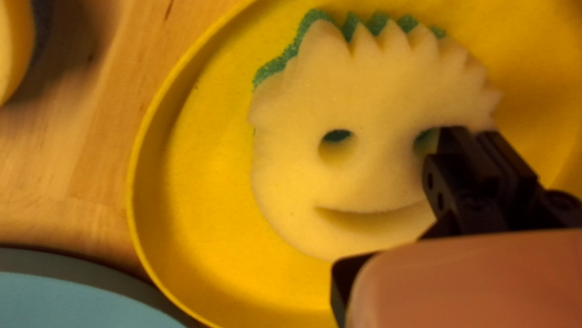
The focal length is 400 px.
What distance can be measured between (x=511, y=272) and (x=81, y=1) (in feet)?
0.504

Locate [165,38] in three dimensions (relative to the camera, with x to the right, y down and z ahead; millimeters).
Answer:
(-48, -48, 154)

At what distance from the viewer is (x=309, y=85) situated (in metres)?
0.136

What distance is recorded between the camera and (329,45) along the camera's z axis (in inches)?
5.11

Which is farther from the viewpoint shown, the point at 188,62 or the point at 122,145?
the point at 122,145

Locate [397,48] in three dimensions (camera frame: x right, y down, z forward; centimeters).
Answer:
(3.6, -3.9, 13.2)

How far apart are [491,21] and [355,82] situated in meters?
0.079

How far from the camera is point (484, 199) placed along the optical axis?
111 millimetres

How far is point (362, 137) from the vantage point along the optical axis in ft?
0.480

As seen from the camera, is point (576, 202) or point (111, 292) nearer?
point (576, 202)

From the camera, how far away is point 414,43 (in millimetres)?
134

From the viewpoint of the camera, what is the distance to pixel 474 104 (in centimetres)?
14.3

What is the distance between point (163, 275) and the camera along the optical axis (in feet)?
0.657

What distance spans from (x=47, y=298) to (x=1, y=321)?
3.1 cm

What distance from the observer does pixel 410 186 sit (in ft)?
0.520

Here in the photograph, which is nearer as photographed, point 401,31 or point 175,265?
point 401,31

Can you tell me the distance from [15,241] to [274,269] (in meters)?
0.135

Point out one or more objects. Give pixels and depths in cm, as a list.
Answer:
- yellow plate (181, 205): 20.0 cm
- face-shaped sponge (368, 175): 15.4 cm
